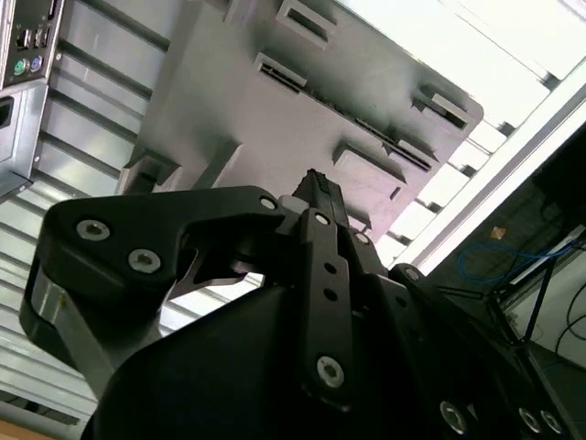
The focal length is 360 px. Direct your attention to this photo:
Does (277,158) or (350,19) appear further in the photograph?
(277,158)

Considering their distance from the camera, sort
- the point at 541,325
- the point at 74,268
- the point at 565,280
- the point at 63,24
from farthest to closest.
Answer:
the point at 541,325, the point at 565,280, the point at 63,24, the point at 74,268

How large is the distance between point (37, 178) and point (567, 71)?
426mm

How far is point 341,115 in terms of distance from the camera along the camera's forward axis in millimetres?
255

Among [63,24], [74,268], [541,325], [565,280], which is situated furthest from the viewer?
[541,325]

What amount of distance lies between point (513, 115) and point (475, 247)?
109.6 cm

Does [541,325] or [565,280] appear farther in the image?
[541,325]

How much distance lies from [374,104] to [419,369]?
0.219m

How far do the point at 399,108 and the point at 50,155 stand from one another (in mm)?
289

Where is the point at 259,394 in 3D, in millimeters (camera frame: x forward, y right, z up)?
(64, -6, -31)

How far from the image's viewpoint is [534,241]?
1202mm

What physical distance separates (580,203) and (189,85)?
1173mm

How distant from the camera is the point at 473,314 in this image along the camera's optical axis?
1.318m

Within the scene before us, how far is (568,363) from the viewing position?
1347 millimetres

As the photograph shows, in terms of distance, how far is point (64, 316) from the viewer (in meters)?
0.076

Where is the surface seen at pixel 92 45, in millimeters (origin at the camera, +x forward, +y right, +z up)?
(261, -145, 125)

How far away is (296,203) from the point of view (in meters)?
0.140

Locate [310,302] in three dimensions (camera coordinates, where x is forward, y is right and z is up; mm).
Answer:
(80, 4, -19)

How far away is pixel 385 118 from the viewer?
0.865 feet

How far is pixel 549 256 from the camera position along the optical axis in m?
0.964

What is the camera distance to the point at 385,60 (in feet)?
0.803

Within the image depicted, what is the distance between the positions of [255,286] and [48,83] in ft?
0.808
